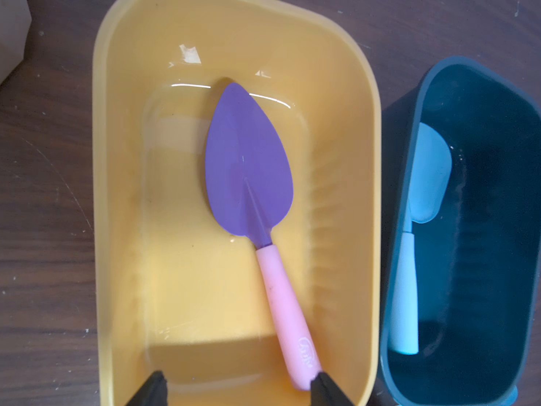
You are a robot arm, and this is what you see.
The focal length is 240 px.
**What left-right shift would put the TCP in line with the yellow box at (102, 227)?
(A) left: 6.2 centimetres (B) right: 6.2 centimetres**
A

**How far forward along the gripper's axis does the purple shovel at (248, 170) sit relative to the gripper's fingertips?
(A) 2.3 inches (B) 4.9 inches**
B

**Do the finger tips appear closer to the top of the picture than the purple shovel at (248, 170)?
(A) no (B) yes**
A

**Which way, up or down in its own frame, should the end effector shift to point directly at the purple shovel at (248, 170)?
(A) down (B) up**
B

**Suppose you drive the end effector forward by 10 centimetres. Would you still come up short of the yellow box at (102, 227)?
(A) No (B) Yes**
A

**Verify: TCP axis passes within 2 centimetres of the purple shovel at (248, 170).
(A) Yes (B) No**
B

